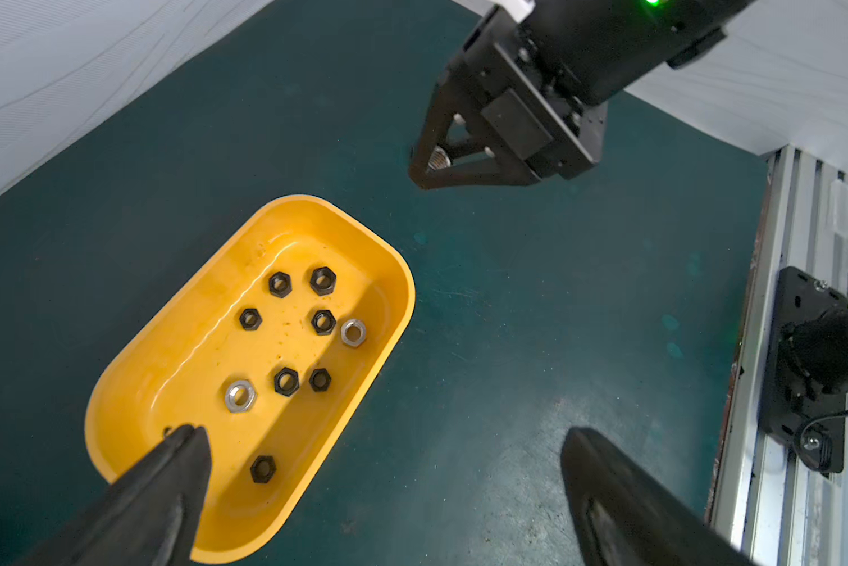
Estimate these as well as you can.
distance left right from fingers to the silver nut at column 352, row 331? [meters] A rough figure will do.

left by 0.03

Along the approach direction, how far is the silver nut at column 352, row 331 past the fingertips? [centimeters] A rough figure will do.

22

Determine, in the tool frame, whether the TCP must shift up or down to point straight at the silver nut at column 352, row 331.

down

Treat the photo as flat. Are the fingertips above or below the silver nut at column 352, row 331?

below

